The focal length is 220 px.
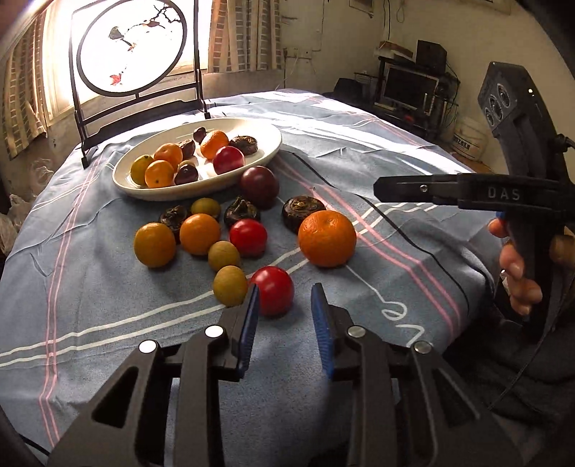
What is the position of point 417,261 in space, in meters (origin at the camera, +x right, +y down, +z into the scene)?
(0.111, 0.022, 0.162)

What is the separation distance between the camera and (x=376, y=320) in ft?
0.41

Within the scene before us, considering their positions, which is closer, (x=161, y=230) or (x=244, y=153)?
(x=161, y=230)

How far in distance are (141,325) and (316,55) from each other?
167.6 centimetres

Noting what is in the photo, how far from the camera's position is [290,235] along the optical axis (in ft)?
0.66

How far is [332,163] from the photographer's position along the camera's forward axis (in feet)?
0.97

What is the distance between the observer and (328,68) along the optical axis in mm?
1218

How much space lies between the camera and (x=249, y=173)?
211 millimetres

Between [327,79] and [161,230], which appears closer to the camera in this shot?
[161,230]

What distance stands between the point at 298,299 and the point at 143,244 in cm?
12.6

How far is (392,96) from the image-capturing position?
4.208 feet

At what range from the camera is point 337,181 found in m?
0.27

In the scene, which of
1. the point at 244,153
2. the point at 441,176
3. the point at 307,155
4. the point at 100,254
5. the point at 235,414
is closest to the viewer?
the point at 235,414

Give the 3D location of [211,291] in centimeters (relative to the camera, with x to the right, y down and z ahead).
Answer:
(-5.5, 4.2, 15.6)

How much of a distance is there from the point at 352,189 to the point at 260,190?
0.373 feet

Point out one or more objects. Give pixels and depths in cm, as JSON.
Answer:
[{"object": "red fruit", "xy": [275, 289], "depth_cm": 13.0}]

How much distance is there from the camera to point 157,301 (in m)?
0.14

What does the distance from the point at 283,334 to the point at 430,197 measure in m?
0.13
